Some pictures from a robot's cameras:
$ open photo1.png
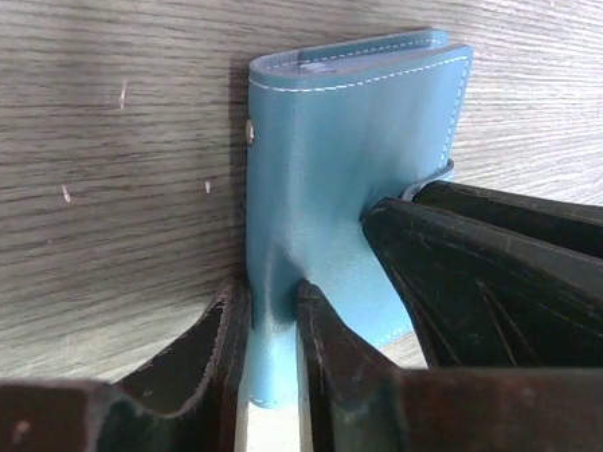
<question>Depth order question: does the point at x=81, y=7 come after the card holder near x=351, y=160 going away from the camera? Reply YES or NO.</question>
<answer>NO</answer>
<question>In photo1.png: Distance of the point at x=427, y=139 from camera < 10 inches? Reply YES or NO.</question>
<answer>YES</answer>
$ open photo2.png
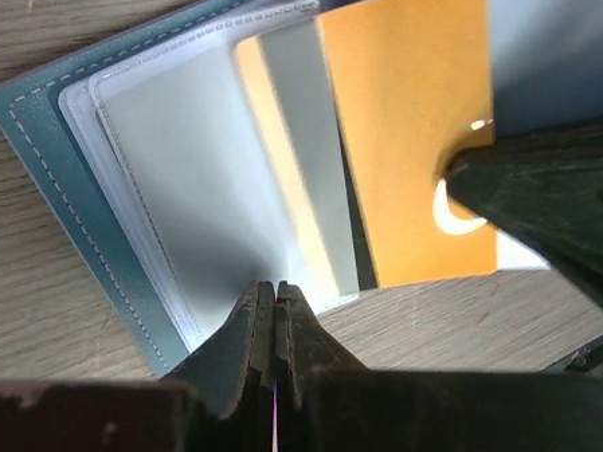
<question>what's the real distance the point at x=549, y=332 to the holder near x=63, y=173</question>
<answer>10.4 inches</answer>
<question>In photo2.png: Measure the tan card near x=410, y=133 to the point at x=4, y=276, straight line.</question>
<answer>4.0 inches</answer>
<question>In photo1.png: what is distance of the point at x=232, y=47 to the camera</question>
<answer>4.6 inches</answer>
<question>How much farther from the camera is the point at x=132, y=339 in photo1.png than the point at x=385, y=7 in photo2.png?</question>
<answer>0.9 inches</answer>
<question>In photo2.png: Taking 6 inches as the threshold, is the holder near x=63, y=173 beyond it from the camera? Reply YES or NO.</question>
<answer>NO</answer>
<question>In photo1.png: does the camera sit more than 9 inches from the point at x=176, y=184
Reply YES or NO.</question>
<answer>NO</answer>
